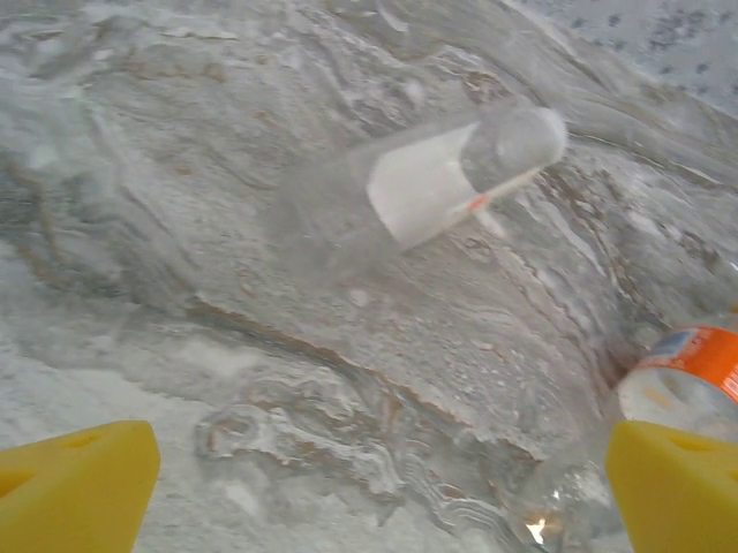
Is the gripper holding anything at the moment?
No, there is nothing held between its yellow fingers.
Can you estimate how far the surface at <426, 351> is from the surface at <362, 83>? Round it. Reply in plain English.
The surface at <362, 83> and the surface at <426, 351> sit about 19 cm from each other.
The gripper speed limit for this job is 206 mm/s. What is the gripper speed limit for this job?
The gripper speed limit is 206 mm/s.
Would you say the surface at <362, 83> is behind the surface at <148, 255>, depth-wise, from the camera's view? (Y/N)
Y
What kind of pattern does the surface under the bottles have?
It has a marble-like pattern of swirling grey, white and brownish veins.
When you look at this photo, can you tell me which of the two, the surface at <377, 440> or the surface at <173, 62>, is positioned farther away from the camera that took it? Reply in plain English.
Depth comparison of the surface at <377, 440> and the surface at <173, 62>: the farther is the surface at <173, 62>.
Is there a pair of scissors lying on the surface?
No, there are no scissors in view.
